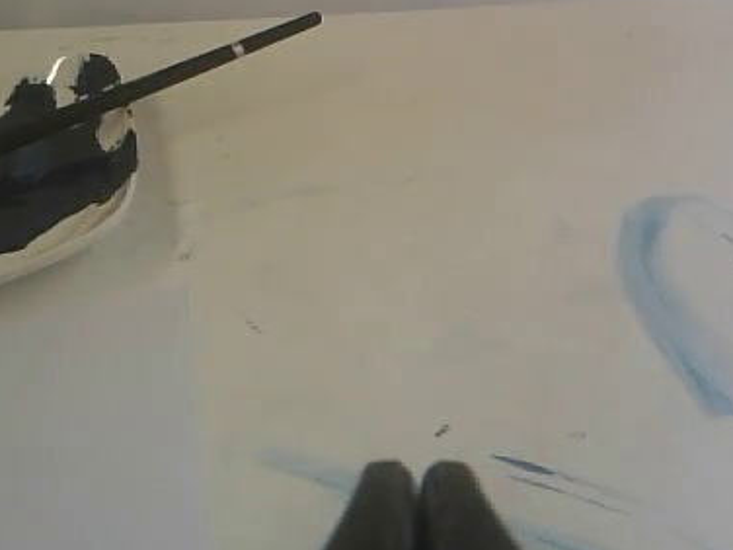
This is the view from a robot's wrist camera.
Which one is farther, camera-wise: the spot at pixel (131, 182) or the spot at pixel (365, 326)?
the spot at pixel (131, 182)
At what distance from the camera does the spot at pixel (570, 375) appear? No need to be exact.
374 millimeters
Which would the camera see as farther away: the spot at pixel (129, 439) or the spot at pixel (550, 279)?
the spot at pixel (550, 279)
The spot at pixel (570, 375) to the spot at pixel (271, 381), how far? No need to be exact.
117 millimeters
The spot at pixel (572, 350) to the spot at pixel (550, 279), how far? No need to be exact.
50 millimeters
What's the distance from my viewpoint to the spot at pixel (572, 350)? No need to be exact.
386 millimeters
